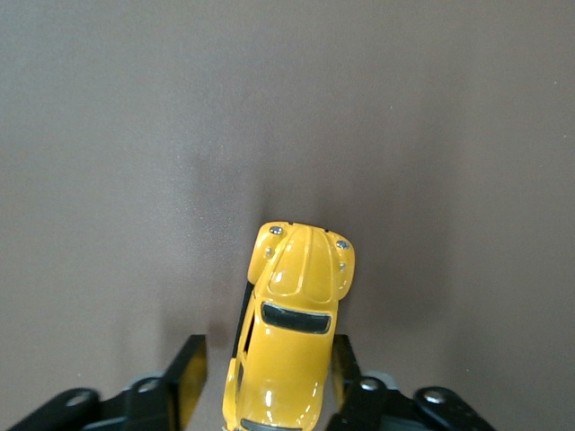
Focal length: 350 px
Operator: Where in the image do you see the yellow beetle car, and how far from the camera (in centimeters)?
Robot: (293, 334), 14 cm
